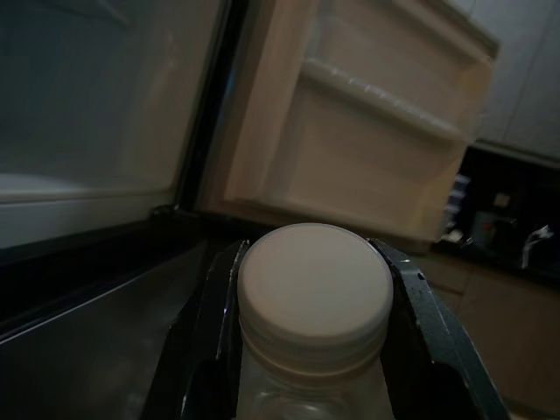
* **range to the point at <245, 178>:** 48.1 cm
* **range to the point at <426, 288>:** 7.4 cm
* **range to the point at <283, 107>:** 43.9 cm
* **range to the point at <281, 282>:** 7.5 cm
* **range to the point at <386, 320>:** 7.2 cm
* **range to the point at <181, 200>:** 53.2 cm
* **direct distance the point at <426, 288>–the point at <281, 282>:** 3.1 cm
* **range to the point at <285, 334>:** 6.8 cm
